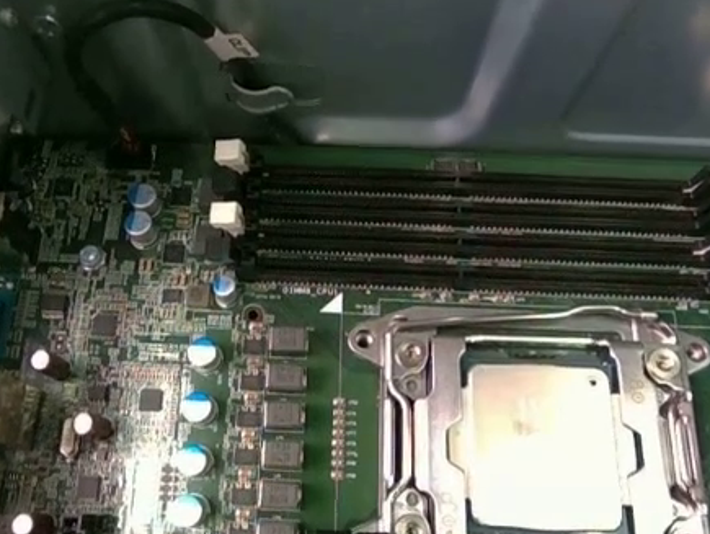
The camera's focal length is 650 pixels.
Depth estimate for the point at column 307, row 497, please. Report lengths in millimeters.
169 mm
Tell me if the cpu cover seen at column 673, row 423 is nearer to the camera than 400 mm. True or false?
True
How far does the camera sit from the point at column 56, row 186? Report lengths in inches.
7.7 in
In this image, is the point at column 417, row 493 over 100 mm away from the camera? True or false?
True
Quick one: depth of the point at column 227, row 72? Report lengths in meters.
0.177 m
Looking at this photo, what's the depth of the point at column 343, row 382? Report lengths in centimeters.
18.1 cm
